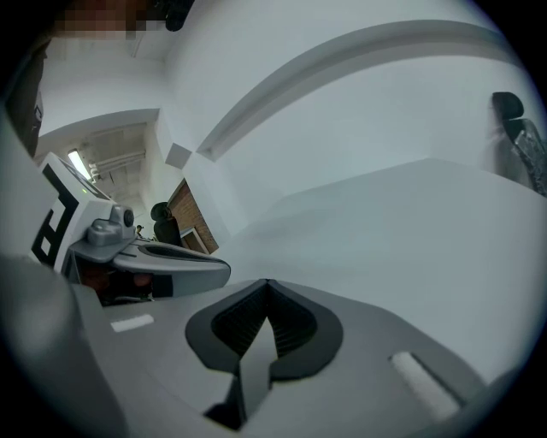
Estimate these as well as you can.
Between the spot at (x=296, y=115) and the spot at (x=344, y=283), the one lying at greater depth is the spot at (x=296, y=115).
Measured from the camera, the spot at (x=302, y=184) is 887 mm away.
Of the pair the spot at (x=278, y=96) and the spot at (x=337, y=192), the one farther out is the spot at (x=278, y=96).
The spot at (x=391, y=235) and the spot at (x=245, y=174) differ in depth, and the closer of them is the spot at (x=391, y=235).
The spot at (x=296, y=115) and the spot at (x=302, y=184) are 463 mm apart.
The 3D distance between the spot at (x=278, y=96) and the spot at (x=391, y=235) comes to 999 mm.
